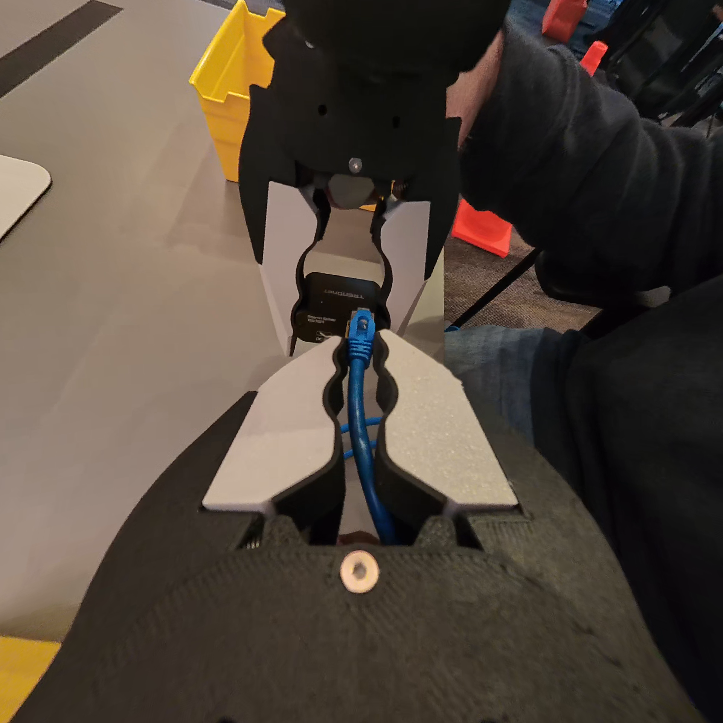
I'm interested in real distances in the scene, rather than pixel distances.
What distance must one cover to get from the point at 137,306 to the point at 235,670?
1.089 feet

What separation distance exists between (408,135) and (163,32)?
0.670m

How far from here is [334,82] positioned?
4.62 inches

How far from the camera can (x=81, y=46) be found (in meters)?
0.438

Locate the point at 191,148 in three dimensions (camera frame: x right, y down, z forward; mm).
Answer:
(-221, -277, 395)

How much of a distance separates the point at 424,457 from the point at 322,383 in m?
0.039

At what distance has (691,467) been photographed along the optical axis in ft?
0.685

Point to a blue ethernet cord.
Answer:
(360, 391)

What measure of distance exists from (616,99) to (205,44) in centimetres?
62.9

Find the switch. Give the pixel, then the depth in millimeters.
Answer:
(338, 305), 177 millimeters

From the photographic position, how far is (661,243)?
10.37 inches

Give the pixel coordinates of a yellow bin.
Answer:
[227,90]

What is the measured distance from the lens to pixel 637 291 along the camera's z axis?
321 millimetres

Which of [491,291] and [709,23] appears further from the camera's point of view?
[709,23]

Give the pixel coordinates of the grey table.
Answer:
[117, 273]

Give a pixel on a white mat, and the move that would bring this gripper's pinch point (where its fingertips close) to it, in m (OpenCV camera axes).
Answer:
(19,188), offset (-0.355, -0.170, 0.172)

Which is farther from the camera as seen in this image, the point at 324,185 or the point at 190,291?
the point at 190,291

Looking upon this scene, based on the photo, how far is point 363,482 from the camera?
0.311ft

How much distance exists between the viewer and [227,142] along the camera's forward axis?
0.337 m

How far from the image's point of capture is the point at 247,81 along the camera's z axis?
41.8 cm

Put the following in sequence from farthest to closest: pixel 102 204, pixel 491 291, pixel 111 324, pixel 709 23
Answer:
pixel 709 23 → pixel 491 291 → pixel 102 204 → pixel 111 324

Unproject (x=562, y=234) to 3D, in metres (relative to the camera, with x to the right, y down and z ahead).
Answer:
(0.179, -0.113, 0.269)
